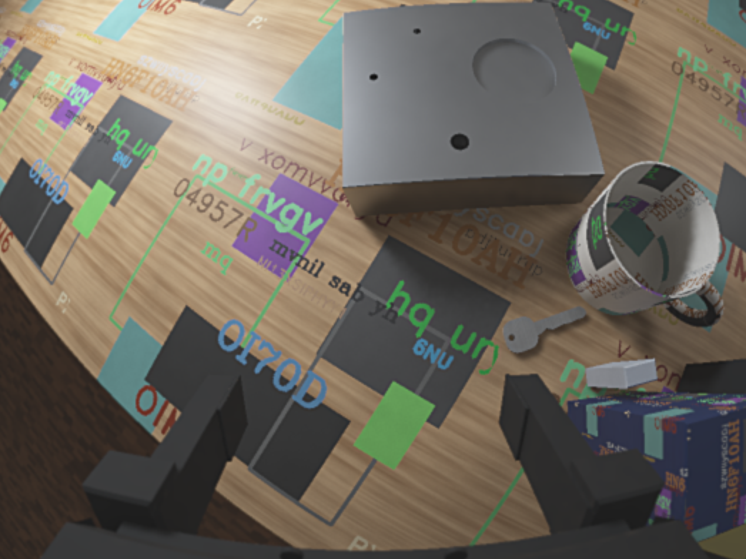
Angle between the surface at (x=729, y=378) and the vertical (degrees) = 0
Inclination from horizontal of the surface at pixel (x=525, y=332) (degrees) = 0
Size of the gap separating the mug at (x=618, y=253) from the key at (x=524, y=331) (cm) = 0.5
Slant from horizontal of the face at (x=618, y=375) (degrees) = 89
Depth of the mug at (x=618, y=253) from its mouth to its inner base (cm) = 6.3
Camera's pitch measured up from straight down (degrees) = 14
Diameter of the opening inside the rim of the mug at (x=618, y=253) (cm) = 7.0
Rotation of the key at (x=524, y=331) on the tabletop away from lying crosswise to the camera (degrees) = 15
